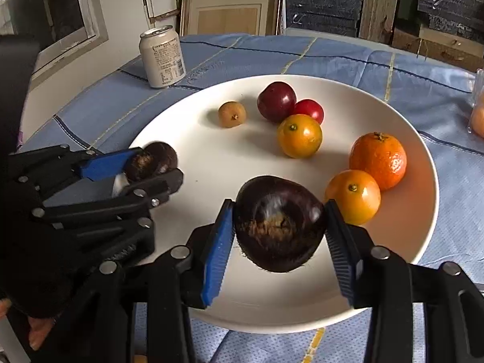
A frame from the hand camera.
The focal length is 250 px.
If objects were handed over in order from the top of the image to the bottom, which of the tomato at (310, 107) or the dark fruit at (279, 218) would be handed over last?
the dark fruit
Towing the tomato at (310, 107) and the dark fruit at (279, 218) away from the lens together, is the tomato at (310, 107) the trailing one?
no
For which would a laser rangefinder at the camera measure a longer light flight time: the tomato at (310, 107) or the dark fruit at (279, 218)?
the tomato
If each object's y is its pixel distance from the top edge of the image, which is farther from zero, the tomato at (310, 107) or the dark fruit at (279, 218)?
the dark fruit
